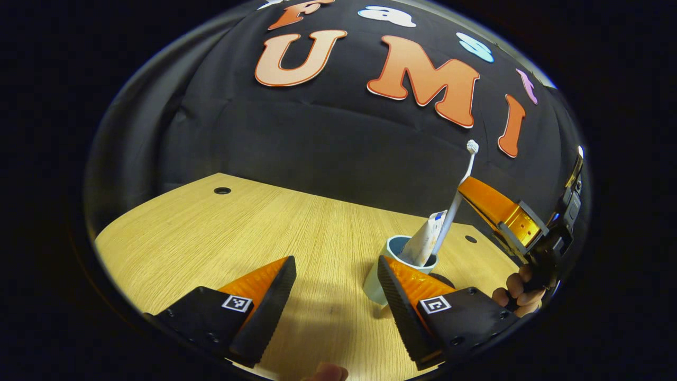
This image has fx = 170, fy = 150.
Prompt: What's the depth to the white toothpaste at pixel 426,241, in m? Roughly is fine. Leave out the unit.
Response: 0.16

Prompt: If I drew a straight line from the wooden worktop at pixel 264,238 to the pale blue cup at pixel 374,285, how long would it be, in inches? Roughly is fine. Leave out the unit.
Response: 9

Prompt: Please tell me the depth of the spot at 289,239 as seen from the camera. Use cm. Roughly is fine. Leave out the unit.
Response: 34

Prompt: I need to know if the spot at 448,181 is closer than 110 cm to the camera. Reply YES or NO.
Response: YES

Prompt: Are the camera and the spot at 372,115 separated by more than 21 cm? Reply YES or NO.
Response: YES

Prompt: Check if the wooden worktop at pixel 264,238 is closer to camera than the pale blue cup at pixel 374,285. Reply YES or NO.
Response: NO

